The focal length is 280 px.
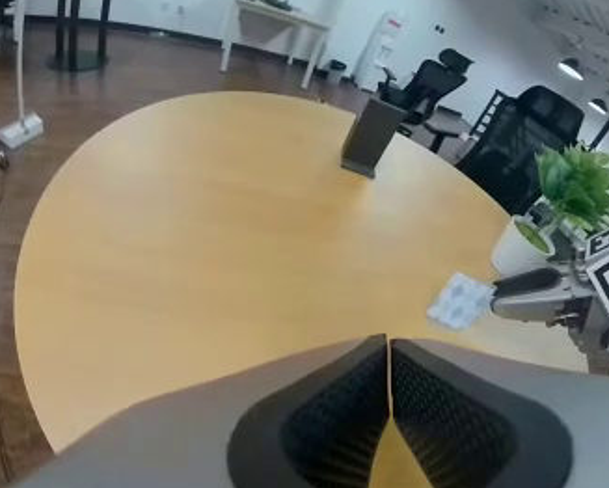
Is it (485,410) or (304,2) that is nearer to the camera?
(485,410)

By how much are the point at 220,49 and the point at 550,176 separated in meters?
3.90

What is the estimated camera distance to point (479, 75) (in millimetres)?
4006

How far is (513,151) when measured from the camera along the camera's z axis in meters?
1.04

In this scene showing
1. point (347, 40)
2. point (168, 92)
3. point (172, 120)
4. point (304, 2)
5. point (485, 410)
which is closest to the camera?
point (485, 410)

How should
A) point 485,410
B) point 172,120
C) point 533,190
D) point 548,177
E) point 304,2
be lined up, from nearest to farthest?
1. point 485,410
2. point 548,177
3. point 172,120
4. point 533,190
5. point 304,2

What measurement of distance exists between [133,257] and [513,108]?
1.52 metres

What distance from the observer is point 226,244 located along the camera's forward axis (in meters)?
0.38

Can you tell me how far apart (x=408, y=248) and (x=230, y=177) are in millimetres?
325

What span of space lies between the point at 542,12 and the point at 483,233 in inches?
248.77

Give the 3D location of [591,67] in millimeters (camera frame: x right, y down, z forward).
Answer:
(5321, -3253, 2815)

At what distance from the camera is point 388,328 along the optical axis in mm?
352

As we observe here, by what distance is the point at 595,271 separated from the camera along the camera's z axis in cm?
19.1

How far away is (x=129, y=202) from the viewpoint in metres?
0.38

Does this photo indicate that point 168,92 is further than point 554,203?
Yes

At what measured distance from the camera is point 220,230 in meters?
0.40

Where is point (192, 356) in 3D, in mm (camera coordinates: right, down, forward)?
(-112, 111, 282)

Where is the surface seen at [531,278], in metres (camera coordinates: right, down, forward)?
(0.288, 0.058, 0.291)

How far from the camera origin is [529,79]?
4.07 m

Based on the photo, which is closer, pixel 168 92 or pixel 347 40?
pixel 168 92

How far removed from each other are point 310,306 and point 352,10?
404.2 centimetres

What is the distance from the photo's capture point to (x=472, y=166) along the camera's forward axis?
119.7 cm

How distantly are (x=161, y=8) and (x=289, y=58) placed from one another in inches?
69.75
